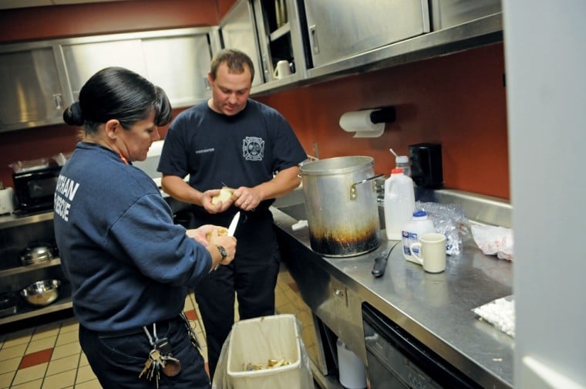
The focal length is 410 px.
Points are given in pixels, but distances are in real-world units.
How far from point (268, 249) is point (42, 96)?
2788 mm

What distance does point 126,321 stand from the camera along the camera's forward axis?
122 centimetres

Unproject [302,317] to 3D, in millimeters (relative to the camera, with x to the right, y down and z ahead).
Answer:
(49, 620, 2062)

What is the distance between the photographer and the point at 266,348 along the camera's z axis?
181cm

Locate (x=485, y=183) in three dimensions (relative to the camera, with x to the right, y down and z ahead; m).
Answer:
(0.77, -0.04, 1.64)

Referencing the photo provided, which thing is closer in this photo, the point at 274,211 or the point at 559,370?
the point at 559,370

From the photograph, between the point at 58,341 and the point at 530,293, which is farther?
the point at 58,341

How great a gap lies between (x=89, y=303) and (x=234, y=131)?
106 cm

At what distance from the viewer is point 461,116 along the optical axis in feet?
5.53

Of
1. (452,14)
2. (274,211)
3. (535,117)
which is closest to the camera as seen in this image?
(535,117)

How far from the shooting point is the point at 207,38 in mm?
3938

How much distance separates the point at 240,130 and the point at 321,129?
1122 mm

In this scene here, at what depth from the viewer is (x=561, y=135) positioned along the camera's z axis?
0.38m

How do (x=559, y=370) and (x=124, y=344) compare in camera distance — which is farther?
(x=124, y=344)

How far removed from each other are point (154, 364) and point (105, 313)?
22cm

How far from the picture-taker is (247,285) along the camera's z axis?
2023 millimetres

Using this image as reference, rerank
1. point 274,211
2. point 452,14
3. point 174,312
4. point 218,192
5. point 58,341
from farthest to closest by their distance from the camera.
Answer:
point 58,341 > point 274,211 > point 218,192 > point 174,312 > point 452,14

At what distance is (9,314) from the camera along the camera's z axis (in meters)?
3.33

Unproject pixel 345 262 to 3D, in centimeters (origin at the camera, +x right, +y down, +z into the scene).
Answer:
(19, 24, 147)

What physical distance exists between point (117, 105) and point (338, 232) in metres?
0.83

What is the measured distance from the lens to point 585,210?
38cm

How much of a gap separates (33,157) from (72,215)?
327 centimetres

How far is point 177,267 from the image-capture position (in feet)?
3.82
